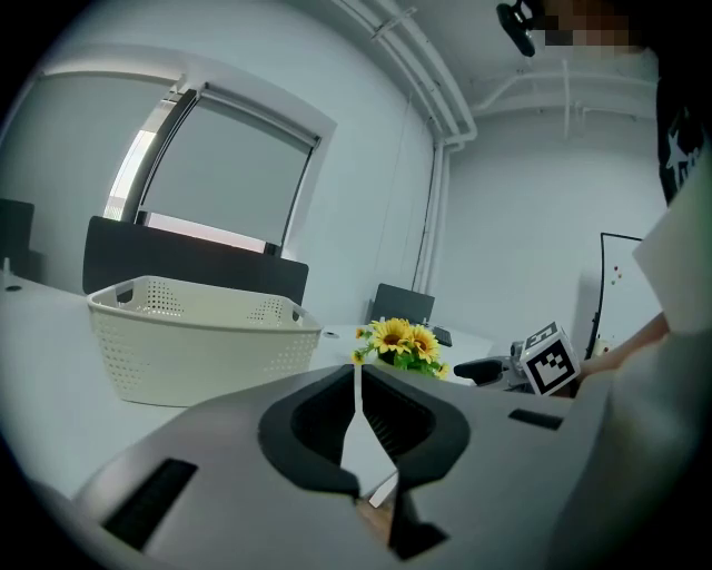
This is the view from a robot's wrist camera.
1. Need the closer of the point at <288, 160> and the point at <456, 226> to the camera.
the point at <288, 160>
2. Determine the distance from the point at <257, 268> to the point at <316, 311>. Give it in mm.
368 mm
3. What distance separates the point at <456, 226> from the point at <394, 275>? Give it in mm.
922 mm
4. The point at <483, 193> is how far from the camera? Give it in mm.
1309 mm
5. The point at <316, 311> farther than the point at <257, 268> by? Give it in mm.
287 mm
